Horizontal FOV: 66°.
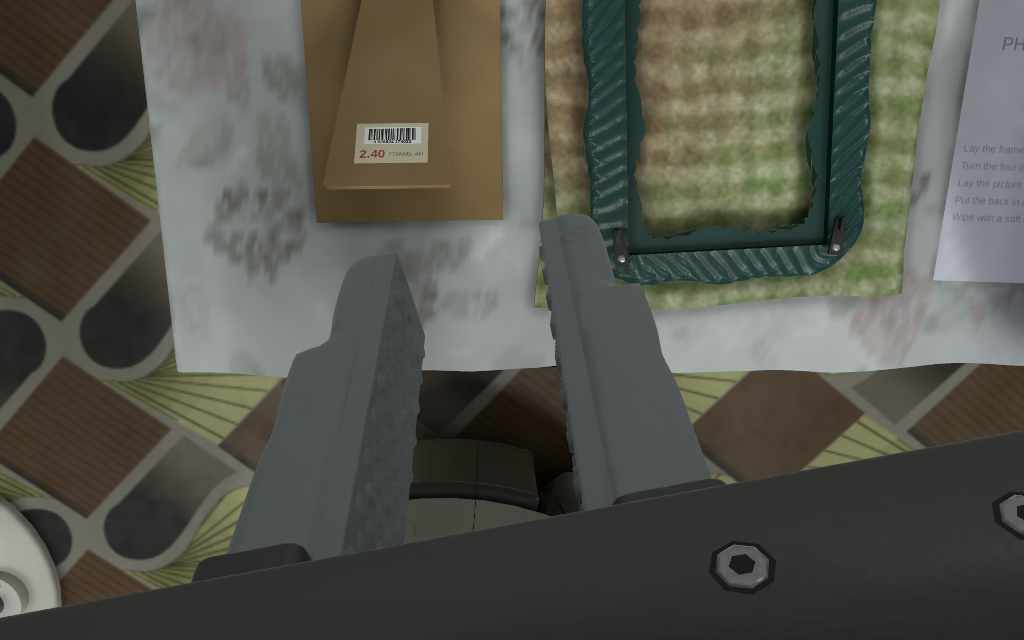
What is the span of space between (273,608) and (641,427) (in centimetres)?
4.5

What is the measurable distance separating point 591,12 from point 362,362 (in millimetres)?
312

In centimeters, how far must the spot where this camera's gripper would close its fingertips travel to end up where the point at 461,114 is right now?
28.4

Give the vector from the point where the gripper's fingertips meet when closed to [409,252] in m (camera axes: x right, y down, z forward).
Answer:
(-0.051, -0.030, 0.285)

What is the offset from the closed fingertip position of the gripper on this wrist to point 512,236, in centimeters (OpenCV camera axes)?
(0.7, -3.9, 28.5)

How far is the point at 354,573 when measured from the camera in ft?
0.216

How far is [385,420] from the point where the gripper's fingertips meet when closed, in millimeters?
46

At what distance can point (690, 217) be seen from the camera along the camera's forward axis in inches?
16.82

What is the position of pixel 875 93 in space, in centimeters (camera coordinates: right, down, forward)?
(19.1, -11.9, 41.4)

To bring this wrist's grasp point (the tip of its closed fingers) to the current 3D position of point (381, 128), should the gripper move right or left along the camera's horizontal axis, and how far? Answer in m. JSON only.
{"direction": "left", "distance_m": 0.052}

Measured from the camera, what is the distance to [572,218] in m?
0.142

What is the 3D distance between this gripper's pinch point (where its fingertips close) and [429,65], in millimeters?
246

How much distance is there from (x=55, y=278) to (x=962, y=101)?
2.816 ft

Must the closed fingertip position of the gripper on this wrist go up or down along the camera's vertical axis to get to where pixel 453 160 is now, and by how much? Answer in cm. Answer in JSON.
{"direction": "up", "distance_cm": 7.8}

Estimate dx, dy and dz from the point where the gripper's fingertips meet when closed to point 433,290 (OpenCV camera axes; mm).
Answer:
(-38, -9, 292)

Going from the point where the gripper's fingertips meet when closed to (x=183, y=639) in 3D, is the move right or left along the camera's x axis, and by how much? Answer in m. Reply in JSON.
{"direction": "left", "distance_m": 0.020}

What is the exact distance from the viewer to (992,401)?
91.9 cm

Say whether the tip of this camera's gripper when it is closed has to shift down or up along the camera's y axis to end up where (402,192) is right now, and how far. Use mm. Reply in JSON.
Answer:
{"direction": "up", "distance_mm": 61}

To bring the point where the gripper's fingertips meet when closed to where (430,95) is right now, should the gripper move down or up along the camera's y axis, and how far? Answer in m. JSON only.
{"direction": "up", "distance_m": 0.095}

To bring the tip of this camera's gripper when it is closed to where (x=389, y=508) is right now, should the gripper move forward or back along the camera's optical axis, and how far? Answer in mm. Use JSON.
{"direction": "back", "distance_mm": 46}
